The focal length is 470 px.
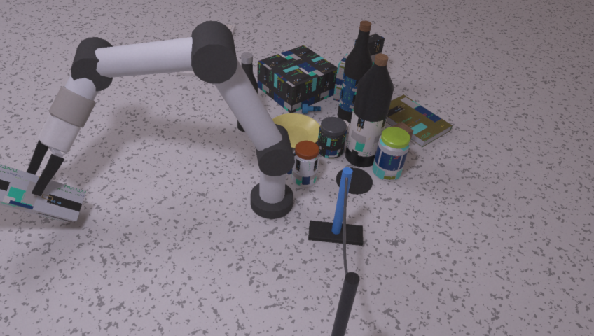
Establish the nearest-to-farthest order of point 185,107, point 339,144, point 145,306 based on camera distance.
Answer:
point 145,306, point 339,144, point 185,107

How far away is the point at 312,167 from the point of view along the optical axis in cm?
115.8

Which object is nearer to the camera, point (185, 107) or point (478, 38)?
point (185, 107)

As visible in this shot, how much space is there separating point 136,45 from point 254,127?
27.4cm

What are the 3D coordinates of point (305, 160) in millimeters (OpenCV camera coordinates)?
(19, -18, 1142)

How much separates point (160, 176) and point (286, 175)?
0.32 meters

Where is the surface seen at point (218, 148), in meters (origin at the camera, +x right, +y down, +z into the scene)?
(-0.216, -0.055, 1.294)

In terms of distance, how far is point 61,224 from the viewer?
3.510ft

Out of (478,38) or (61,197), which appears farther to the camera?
(478,38)

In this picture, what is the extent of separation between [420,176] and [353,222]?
26.1cm

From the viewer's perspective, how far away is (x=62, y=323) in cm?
90.0

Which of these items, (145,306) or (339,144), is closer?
(145,306)

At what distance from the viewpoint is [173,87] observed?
1491 mm

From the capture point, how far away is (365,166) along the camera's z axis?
1.27 metres

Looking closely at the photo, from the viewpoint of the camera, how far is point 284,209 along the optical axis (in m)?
1.11

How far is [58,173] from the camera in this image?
118.4cm

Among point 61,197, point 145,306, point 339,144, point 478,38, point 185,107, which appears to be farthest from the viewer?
point 478,38

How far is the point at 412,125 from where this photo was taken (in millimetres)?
1390

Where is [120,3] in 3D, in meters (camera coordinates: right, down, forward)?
(-0.708, -0.661, 1.892)

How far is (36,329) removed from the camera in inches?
34.93

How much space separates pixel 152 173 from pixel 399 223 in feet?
2.07

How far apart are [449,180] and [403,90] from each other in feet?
1.39

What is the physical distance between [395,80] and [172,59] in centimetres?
93.7
